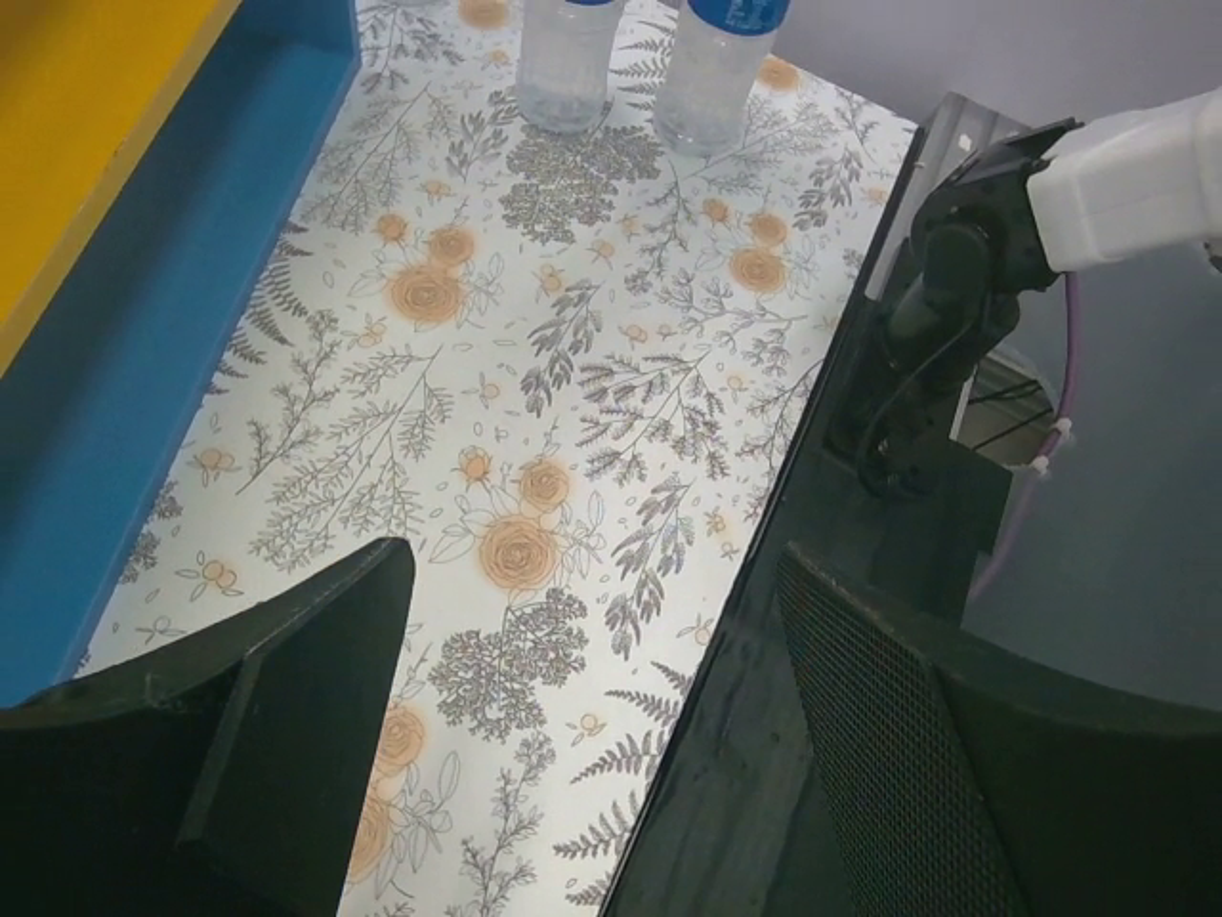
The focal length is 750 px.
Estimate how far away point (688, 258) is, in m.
0.50
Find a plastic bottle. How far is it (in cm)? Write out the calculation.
Position in the image: (722, 42)
Endpoints: (673, 54), (752, 83)
Apparent size = √((752 - 673)² + (83 - 54)²) = 84 px
Physical size ≈ 5.7 cm
Distance from the camera = focal length · physical size / apparent size = 750 · 5.7 / 84 = 50.9 cm
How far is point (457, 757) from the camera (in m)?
0.34
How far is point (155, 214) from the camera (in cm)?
42.9
